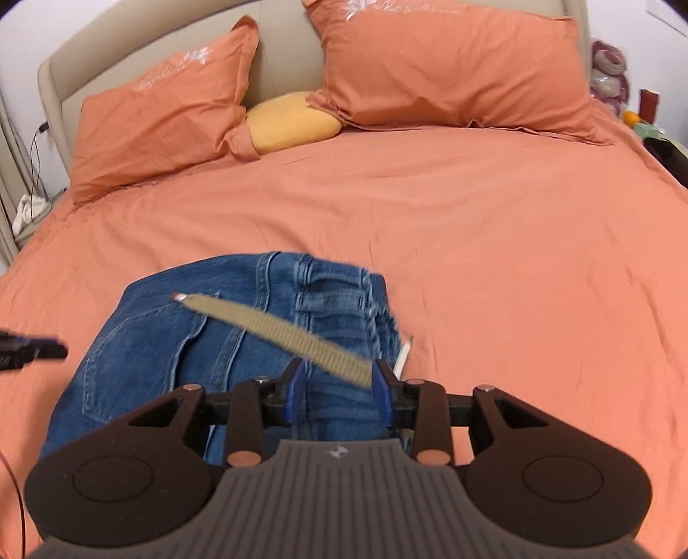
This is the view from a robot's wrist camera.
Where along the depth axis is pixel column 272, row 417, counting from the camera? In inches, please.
3.4 inches.
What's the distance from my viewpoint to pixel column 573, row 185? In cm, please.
36.4 centimetres.
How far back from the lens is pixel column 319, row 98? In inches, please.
23.4 inches.
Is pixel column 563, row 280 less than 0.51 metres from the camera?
Yes.
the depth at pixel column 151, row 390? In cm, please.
18.4 centimetres.
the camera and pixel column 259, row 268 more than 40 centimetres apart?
No.
